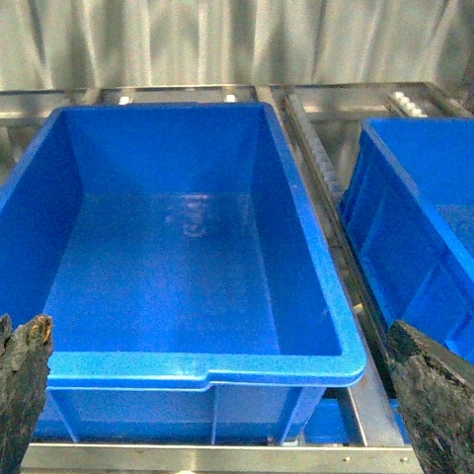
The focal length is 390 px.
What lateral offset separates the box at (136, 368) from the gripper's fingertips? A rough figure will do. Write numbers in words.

Left by four centimetres.

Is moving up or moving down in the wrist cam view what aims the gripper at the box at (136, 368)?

Down.

